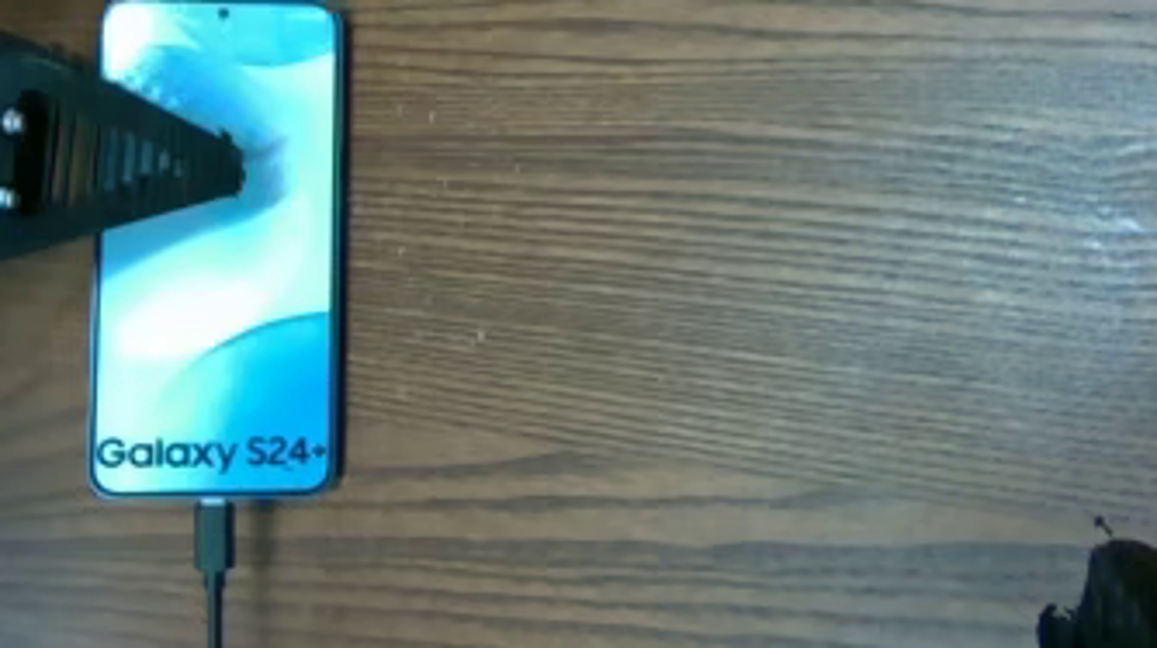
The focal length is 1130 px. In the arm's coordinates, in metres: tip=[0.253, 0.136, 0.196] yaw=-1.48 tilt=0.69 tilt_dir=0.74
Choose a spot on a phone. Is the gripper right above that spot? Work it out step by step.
Phone: pixel (213, 424)
Spot straight below the gripper: (915, 407)
Gap right in the picture ≈ -0.205 m
Gap up in the picture ≈ -0.011 m
Picture right, in the arm's axes = (cos(yaw), sin(yaw)) = (cos(-1.48), sin(-1.48)) = (0.091, -0.996)
Picture up, in the arm's axes = (-sin(yaw), cos(yaw)) = (0.996, 0.091)
Move = gap right × picture right + gap up × picture up = -0.205 × (0.091, -0.996) + (-0.011) × (0.996, 0.091) = (-0.030, 0.203) m
Target = tip + move = (0.253, 0.136) + (-0.030, 0.203) = (0.223, 0.339) m
Distance to move = √((-0.030)² + 0.203²) = 0.205 m
Lined up (within 0.02 m)? 0.205 ≥ 0.02, so no
